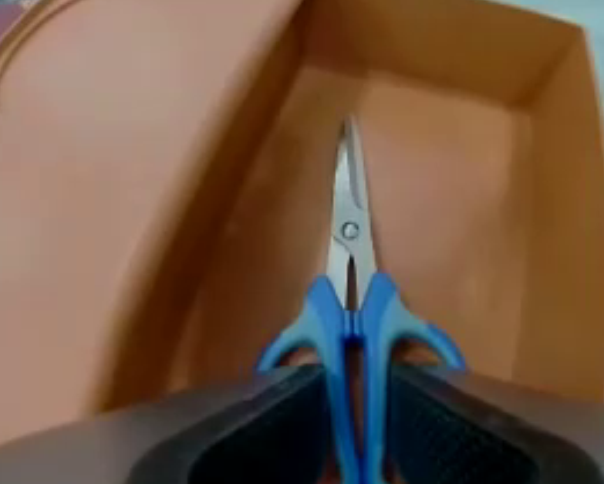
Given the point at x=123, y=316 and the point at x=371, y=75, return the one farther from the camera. The point at x=371, y=75.
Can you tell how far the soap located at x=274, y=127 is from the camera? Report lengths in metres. No soap in view, so I can't say.
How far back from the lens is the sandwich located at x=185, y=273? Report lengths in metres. I can't spot any sandwich.
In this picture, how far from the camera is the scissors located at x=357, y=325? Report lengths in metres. 0.117 meters.
